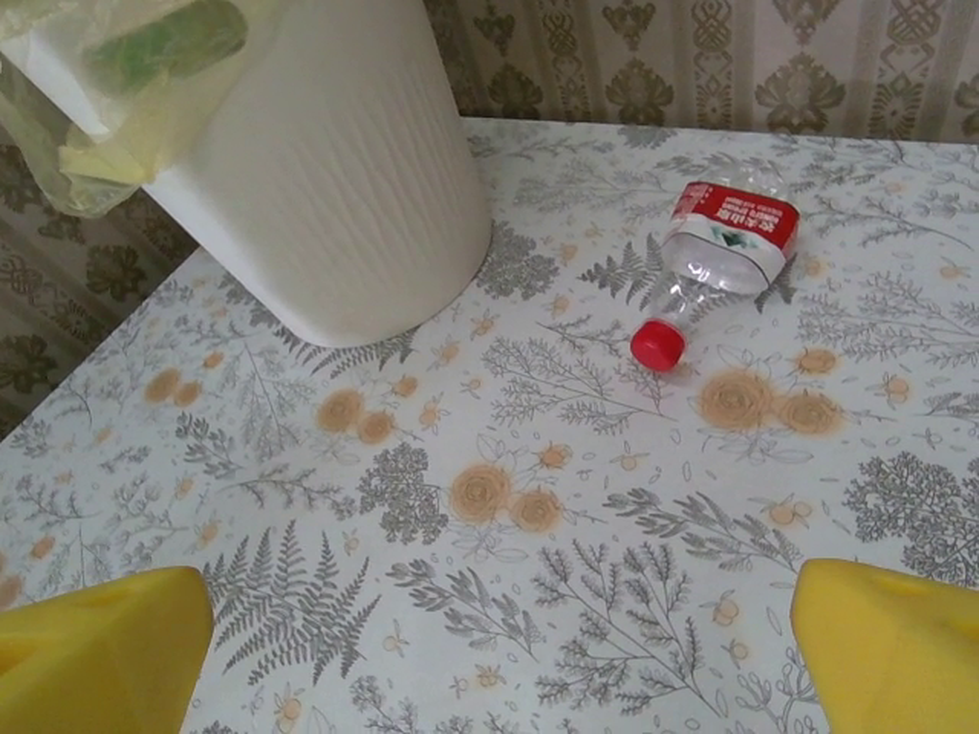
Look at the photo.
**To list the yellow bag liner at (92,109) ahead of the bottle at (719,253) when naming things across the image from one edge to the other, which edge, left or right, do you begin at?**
Left.

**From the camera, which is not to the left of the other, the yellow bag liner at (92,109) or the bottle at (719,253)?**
The bottle.

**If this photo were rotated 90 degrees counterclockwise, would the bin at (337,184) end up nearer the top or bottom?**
Bottom.

